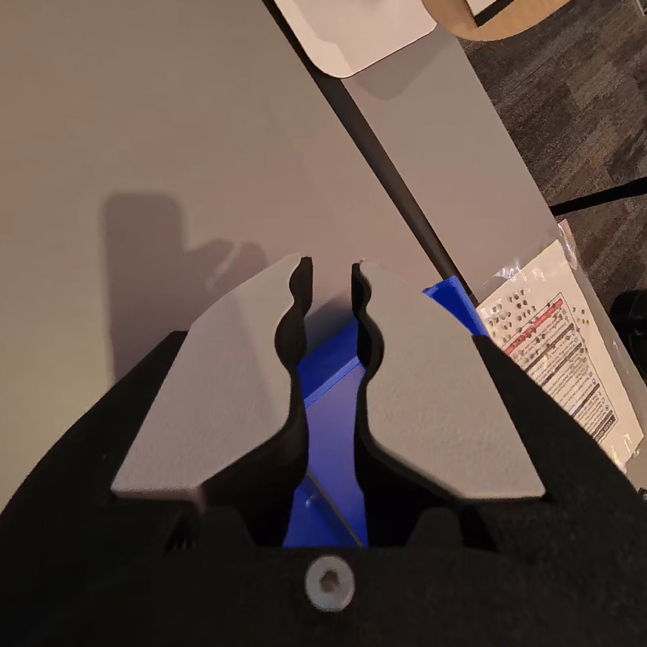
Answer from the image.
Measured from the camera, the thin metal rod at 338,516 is 32 cm away.
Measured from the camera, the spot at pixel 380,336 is 9 cm away.
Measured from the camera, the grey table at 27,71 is 25 cm away.
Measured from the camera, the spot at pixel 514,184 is 43 cm away.
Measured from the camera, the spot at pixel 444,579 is 5 cm away.
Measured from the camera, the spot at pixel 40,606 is 5 cm away.
